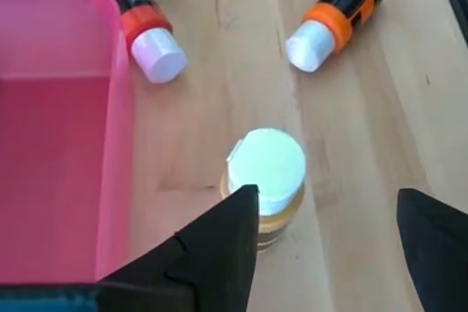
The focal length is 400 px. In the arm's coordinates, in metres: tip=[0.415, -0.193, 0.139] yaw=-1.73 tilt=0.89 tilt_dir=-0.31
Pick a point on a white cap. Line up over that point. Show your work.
White cap: pixel (267, 159)
Going straight down, the gripper lands at: (273, 281)
Error right in the picture ~ -0.016 m
Error up in the picture ~ 0.022 m
Picture right, in the arm's axes = (cos(yaw), sin(yaw)) = (cos(-1.73), sin(-1.73)) = (-0.159, -0.987)
Picture up, in the arm's axes = (-sin(yaw), cos(yaw)) = (0.987, -0.159)
Move = error right * picture right + error up * picture up = -0.016 * (-0.159, -0.987) + 0.022 * (0.987, -0.159) = (0.024, 0.012) m
Target = tip + move = (0.415, -0.193) + (0.024, 0.012) = (0.439, -0.181) m
Length of the move = sqrt(0.024**2 + 0.012**2) = 0.027 m
Lined up before moving (within 0.02 m)? 0.027 >= 0.02, so no
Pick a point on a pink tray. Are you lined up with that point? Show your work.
Pink tray: pixel (17, 138)
Going straight down, the gripper lands at: (273, 281)
Error right in the picture ~ -0.149 m
Error up in the picture ~ 0.071 m
Picture right, in the arm's axes = (cos(yaw), sin(yaw)) = (cos(-1.73), sin(-1.73)) = (-0.159, -0.987)
Picture up, in the arm's axes = (-sin(yaw), cos(yaw)) = (0.987, -0.159)
Move = error right * picture right + error up * picture up = -0.149 * (-0.159, -0.987) + 0.071 * (0.987, -0.159) = (0.094, 0.136) m
Target = tip + move = (0.415, -0.193) + (0.094, 0.136) = (0.509, -0.057) m
Length of the move = sqrt(0.094**2 + 0.136**2) = 0.165 m
Lined up (within 0.02 m)? 0.165 >= 0.02, so no
